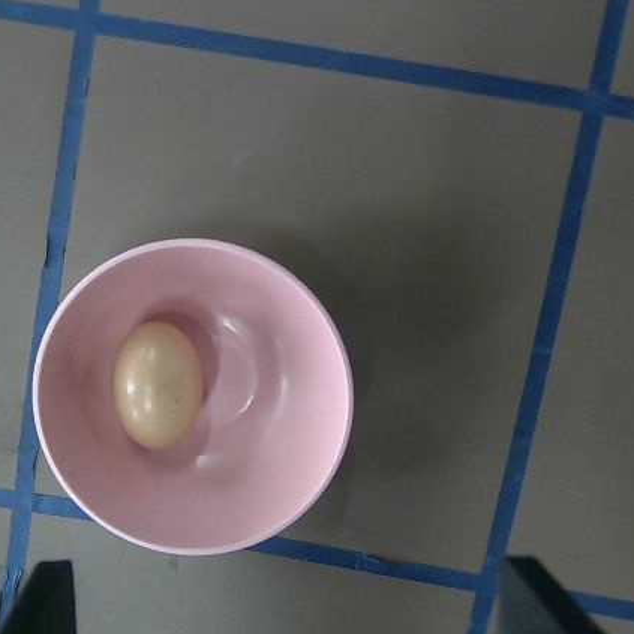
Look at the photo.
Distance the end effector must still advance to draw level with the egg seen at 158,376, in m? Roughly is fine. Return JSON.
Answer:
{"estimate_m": 0.15}
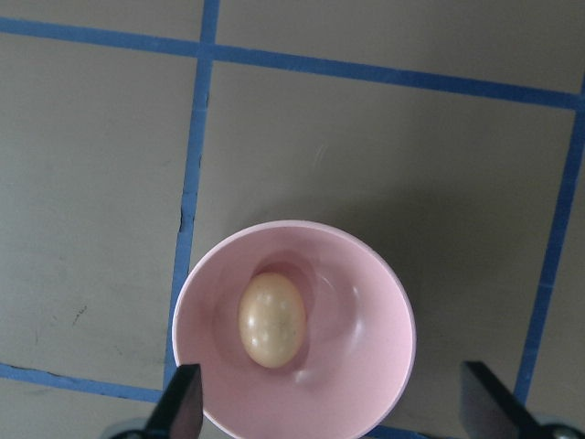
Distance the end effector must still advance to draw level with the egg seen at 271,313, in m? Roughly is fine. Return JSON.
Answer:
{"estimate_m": 0.09}
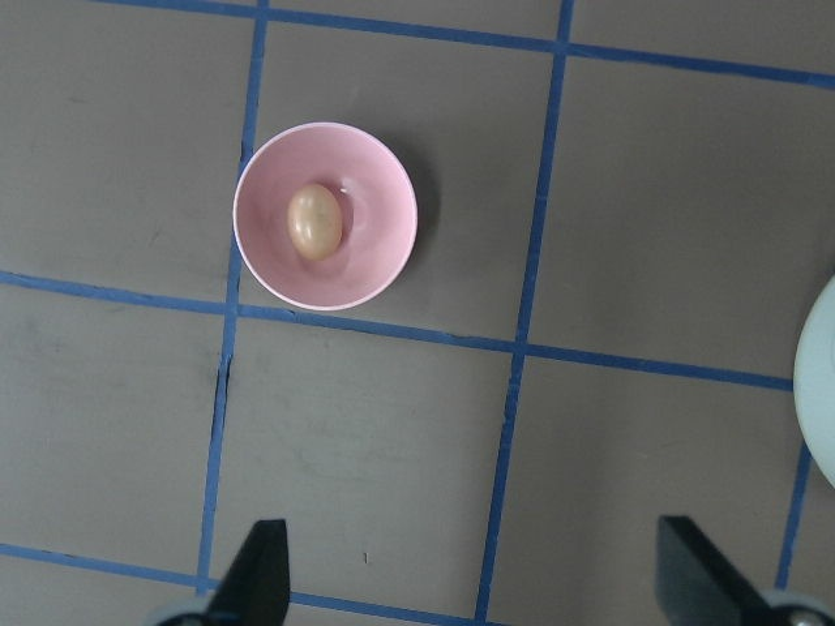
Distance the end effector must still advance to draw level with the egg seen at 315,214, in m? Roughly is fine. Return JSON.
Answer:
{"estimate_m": 0.31}
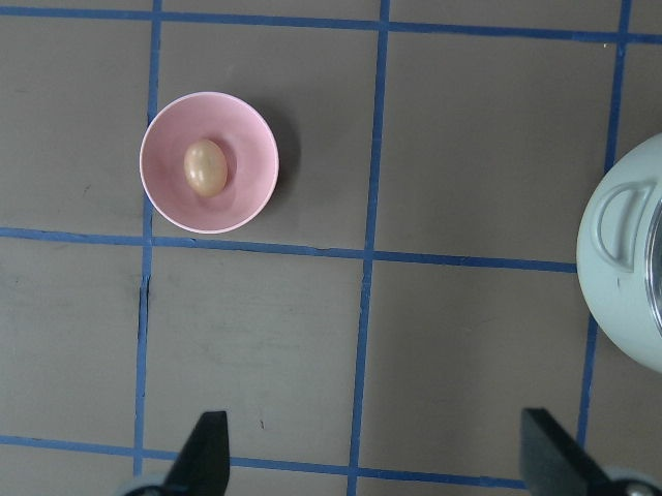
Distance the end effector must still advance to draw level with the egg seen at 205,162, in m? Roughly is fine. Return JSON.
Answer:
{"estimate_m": 0.33}
